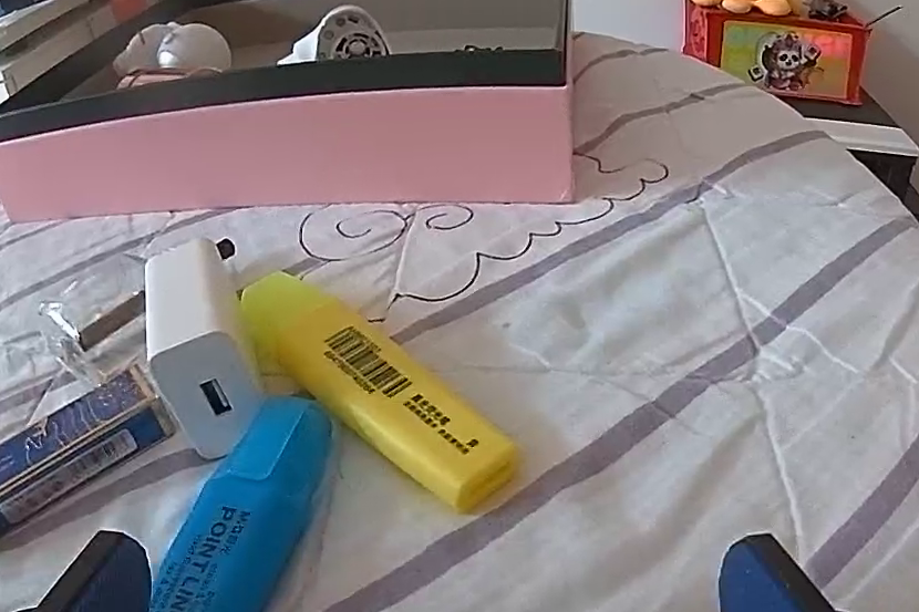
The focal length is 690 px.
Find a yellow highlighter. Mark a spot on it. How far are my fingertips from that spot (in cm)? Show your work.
Where the fingertips would meet: pixel (435, 535), depth: about 12.9 cm
Yellow highlighter: pixel (378, 391), depth: about 16.7 cm
Ahead = object depth - fingertip depth = 16.7 - 12.9 = 3.8 cm
Right of the fingertips: about -1.4 cm
Down from the fingertips: about -2.6 cm
Straight-line distance = sqrt(ahead^2 + right^2 + down^2) = sqrt(3.8^2 + (-1.4)^2 + (-2.6)^2) = 4.8 cm
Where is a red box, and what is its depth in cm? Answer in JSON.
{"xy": [790, 56], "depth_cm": 101.0}
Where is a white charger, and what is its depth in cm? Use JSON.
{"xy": [199, 351], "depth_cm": 15.8}
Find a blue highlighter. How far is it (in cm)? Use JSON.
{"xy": [230, 550], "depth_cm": 13.6}
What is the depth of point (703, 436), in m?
0.16
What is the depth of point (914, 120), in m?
1.21
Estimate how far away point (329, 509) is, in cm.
15.6
